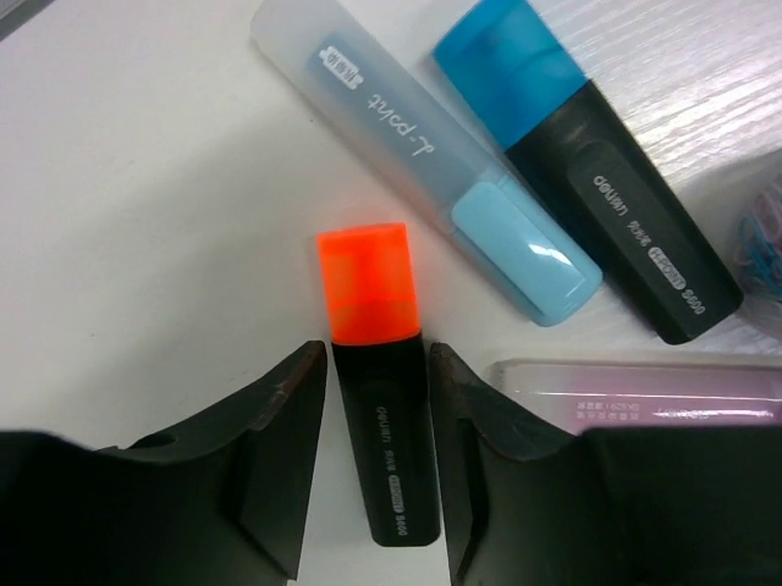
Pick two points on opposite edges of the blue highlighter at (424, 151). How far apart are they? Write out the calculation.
Physical span: about 2.4 cm
Edge pixels: (392, 185), (455, 120)
Span in pixels = sqrt((455 - 392)^2 + (185 - 120)^2) = 91 px
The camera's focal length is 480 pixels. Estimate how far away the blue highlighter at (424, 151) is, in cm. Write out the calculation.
Distance from the camera = focal length * physical span / span in pixels = 480 * 2.4 / 91 = 12.7 cm
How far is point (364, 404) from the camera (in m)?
0.138
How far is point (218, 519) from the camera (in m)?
0.061
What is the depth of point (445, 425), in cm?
9.8
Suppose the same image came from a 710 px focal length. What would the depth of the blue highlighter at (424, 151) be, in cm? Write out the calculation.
Distance from the camera = focal length * physical span / span in pixels = 710 * 2.4 / 91 = 18.7 cm
